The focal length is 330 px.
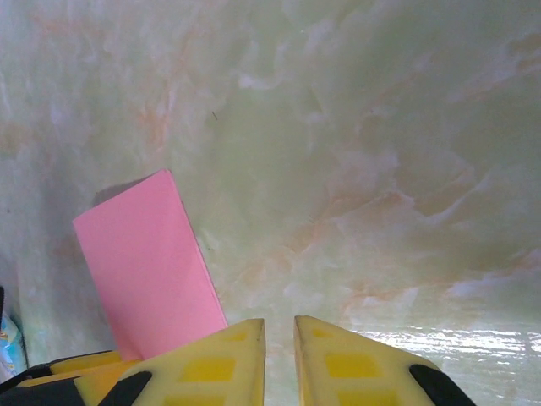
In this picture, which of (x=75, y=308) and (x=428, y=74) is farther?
(x=75, y=308)

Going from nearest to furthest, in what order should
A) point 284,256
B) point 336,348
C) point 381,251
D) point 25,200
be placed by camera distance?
point 336,348, point 381,251, point 284,256, point 25,200

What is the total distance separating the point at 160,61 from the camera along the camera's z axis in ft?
0.536

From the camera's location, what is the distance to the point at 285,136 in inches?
5.10

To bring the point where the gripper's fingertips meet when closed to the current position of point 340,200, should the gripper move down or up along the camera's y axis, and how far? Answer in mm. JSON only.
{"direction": "up", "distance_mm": 38}

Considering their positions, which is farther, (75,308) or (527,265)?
(75,308)

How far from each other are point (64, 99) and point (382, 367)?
25.7cm

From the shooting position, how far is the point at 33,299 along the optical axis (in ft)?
1.162

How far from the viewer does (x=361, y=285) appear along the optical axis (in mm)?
122

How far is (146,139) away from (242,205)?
0.243ft

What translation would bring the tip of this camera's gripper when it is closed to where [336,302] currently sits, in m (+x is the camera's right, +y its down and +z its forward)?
(0.023, 0.003, 0.037)

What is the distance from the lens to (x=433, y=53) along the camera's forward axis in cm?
9.5

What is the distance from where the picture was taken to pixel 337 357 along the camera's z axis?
7.0 cm

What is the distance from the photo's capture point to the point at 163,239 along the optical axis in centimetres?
18.9

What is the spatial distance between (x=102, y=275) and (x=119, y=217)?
0.196 feet

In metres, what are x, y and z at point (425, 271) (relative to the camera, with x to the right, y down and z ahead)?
(0.050, 0.022, 0.108)

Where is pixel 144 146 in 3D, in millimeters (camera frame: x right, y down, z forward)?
(-72, -32, 185)

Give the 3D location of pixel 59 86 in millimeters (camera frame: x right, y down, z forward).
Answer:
(-150, -82, 230)

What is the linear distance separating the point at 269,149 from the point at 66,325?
0.973 feet

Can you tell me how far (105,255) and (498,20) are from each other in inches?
9.77

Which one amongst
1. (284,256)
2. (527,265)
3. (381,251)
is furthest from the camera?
(284,256)

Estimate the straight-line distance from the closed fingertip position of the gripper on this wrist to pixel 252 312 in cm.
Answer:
6.9

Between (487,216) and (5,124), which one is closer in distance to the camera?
(487,216)

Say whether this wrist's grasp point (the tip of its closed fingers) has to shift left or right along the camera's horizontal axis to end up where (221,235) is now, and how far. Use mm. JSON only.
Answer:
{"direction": "left", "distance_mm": 27}

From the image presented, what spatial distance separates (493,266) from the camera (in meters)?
0.096

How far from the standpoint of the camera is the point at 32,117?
265mm

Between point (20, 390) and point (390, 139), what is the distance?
0.204 metres
